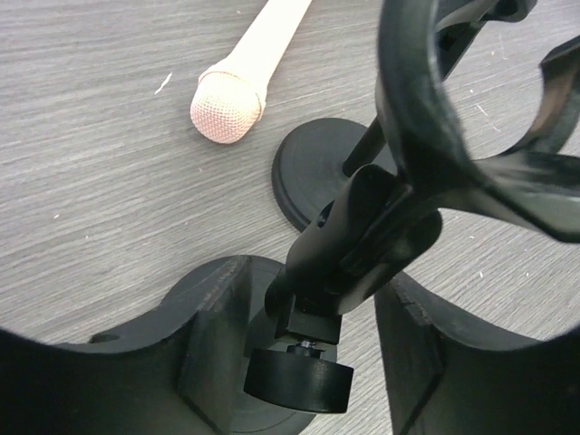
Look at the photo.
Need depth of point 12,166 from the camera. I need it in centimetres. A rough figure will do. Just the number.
25
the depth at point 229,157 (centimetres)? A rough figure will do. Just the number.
29
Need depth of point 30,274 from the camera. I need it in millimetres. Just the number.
229
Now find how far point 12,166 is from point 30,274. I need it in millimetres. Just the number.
72
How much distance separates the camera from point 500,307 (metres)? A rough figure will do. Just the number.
0.30
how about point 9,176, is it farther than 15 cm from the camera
yes
